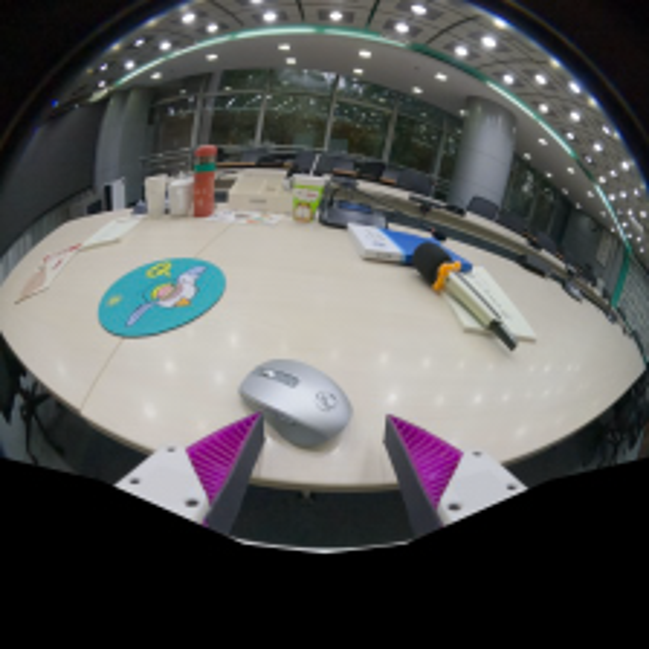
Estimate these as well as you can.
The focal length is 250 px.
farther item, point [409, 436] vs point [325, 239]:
Point [325, 239]
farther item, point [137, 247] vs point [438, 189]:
Point [438, 189]
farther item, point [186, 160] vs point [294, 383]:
Point [186, 160]
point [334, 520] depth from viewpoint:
70.3 cm
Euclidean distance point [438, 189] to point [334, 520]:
609.1 cm
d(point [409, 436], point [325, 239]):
53.4 cm
